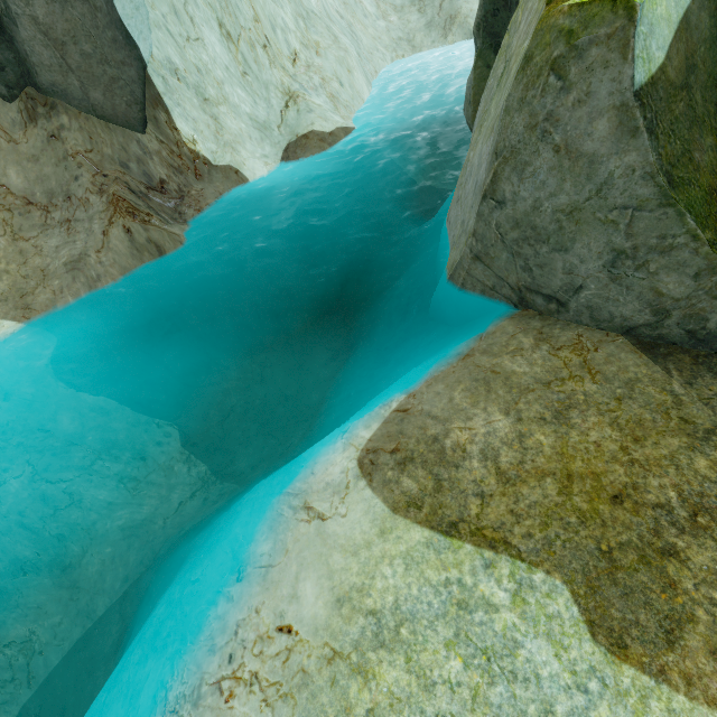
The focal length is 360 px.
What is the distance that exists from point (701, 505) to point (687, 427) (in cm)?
126

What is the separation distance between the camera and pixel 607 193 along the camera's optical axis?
19.0 feet

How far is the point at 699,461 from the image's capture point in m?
5.24

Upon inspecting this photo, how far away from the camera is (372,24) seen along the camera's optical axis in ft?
92.2

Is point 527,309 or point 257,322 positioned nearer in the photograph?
point 527,309

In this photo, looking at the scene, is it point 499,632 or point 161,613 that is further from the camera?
point 161,613

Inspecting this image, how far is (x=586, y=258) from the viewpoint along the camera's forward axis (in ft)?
21.0

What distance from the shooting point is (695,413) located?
18.7 ft

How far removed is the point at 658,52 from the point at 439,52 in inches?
1234

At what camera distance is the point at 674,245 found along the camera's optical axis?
5734 millimetres

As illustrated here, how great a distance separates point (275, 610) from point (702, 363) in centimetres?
810

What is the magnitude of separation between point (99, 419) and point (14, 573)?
457 cm

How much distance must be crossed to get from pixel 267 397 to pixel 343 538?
10103 mm

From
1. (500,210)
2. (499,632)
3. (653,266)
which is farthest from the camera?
(500,210)

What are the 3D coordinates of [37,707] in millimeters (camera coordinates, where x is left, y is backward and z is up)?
(9051, -10109, -9841)

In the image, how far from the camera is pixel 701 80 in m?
5.22

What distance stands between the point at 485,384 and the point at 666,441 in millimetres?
2762

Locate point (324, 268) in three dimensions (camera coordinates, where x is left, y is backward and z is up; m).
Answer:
(1.59, -16.69, 4.20)

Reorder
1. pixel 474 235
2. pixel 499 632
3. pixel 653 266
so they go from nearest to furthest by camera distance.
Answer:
pixel 499 632 < pixel 653 266 < pixel 474 235

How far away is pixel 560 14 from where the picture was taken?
5082 mm

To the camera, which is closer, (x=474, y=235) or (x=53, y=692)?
(x=474, y=235)

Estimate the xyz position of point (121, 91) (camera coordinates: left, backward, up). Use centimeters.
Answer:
(879, -1330, 992)

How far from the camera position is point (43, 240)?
1301cm
